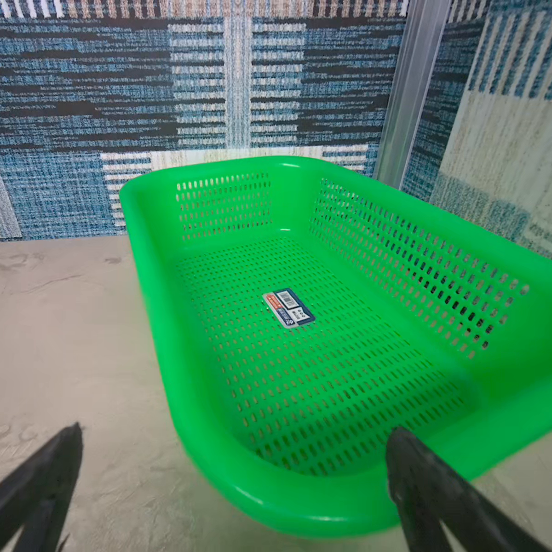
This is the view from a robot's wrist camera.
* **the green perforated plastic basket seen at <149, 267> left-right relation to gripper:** left
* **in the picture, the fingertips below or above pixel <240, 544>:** above
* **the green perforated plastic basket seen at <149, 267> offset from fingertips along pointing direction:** 5 in
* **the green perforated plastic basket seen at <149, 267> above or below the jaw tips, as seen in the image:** above
